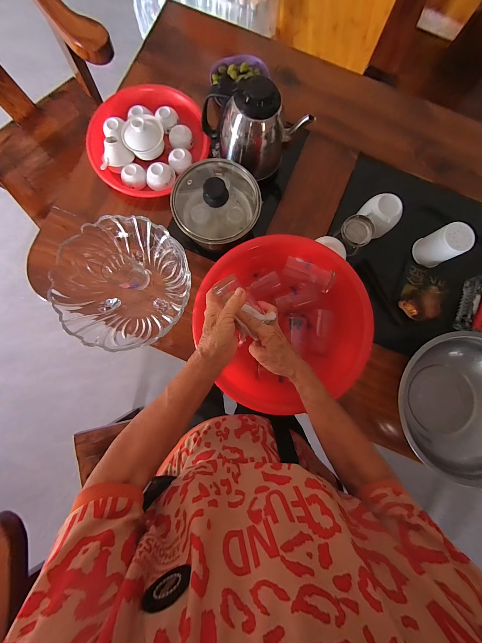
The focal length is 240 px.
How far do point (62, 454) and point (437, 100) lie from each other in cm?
228.5

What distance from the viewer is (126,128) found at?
489 mm

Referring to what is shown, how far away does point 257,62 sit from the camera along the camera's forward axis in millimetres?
554

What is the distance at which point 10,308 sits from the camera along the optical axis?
47.78 inches

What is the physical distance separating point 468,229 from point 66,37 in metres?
1.126

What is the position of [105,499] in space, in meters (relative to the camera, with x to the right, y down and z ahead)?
(-0.136, 0.179, 0.244)

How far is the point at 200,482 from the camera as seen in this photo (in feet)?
0.933

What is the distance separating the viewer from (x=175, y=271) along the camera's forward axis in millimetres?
463

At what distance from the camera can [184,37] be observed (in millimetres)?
580

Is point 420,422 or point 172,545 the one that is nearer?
point 172,545

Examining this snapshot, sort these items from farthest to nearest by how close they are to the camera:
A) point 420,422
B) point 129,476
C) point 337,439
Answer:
point 420,422 > point 337,439 > point 129,476

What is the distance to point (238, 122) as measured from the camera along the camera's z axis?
1.432 feet

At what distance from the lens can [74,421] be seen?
47.72 inches

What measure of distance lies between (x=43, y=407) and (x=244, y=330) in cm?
134.6

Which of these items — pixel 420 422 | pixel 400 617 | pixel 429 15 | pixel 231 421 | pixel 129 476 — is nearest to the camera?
pixel 400 617

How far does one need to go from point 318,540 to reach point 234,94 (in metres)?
0.612

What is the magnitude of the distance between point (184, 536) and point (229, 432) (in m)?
0.169

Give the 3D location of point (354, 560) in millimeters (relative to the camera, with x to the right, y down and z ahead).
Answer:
(92, 195, 199)

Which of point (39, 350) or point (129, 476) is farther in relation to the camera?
point (39, 350)

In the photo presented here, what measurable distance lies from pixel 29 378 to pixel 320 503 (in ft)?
4.894

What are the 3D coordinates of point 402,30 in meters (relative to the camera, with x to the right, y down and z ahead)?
(0.451, -0.812, 0.680)

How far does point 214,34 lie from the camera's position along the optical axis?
0.580 metres

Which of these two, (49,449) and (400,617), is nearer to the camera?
(400,617)
